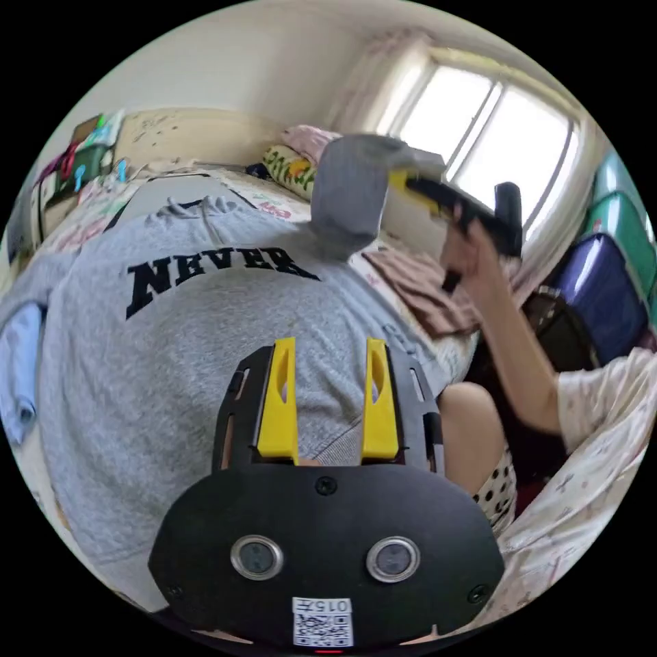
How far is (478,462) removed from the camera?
23.4 cm

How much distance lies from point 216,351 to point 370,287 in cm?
44.0

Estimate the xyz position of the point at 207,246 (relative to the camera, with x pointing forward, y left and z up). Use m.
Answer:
(0.367, 0.293, 0.206)

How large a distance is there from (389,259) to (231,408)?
0.803 m

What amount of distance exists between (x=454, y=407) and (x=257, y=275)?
48.5cm

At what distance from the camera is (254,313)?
0.302 metres

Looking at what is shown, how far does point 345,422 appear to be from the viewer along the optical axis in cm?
23.8

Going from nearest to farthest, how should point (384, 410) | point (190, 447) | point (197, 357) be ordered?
1. point (384, 410)
2. point (190, 447)
3. point (197, 357)

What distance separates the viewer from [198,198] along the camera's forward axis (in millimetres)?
573

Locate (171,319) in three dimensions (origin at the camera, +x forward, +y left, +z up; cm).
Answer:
(22.2, 23.6, 2.2)

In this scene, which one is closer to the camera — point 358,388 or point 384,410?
point 384,410

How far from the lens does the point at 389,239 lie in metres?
1.372

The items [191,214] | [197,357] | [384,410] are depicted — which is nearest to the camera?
[384,410]

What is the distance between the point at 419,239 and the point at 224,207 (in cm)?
149.4

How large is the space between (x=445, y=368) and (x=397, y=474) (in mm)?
531

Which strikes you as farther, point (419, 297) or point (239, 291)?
point (419, 297)

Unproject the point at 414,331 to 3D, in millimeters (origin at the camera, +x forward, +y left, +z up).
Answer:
(492, -223, 8)

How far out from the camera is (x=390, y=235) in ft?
4.829

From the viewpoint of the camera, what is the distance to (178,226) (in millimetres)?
383

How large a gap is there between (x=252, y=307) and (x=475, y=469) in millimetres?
490

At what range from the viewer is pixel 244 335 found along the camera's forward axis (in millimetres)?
267

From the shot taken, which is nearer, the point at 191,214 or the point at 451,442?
the point at 451,442

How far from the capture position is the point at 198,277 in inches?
11.59
